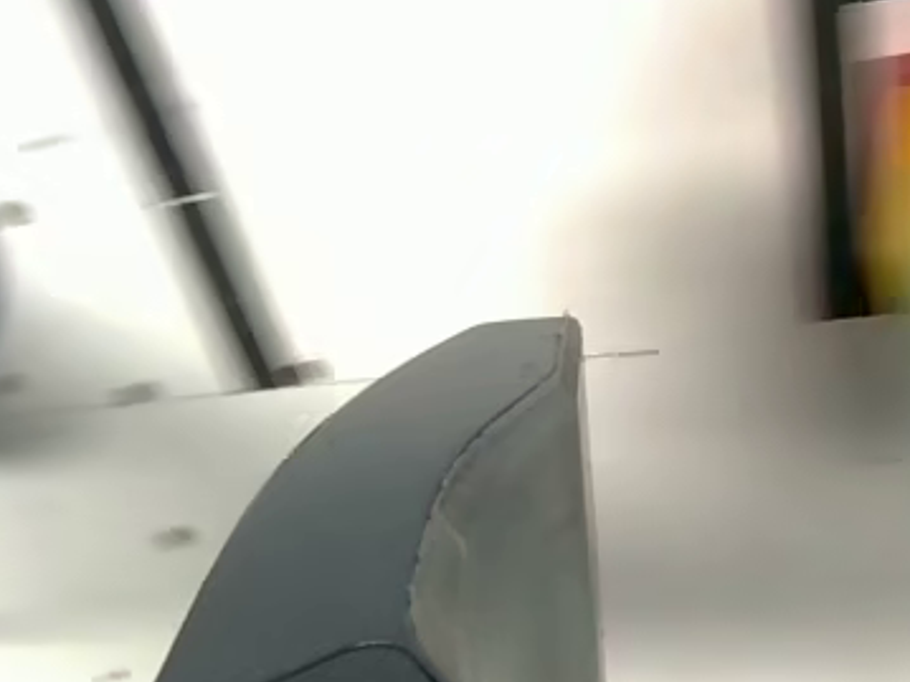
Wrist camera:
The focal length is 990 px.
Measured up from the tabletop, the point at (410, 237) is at 0.0 centimeters.
